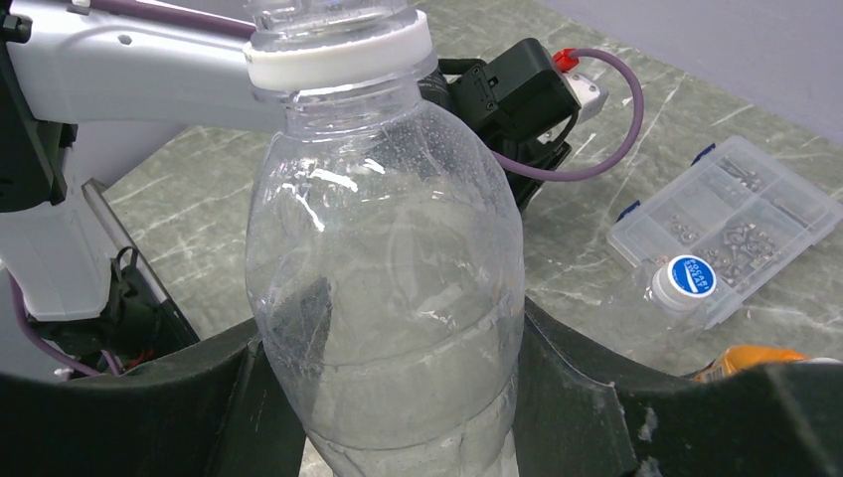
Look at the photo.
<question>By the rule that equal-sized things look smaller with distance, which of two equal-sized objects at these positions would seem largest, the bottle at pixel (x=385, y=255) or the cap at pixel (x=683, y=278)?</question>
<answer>The bottle.</answer>
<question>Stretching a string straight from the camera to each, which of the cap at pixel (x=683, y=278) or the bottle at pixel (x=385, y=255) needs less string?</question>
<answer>The bottle.</answer>
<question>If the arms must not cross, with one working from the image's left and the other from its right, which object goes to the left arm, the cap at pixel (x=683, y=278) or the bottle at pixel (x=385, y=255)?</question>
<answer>The bottle.</answer>
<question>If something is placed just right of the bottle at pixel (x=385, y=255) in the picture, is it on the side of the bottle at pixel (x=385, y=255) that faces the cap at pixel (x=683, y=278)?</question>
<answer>Yes.</answer>
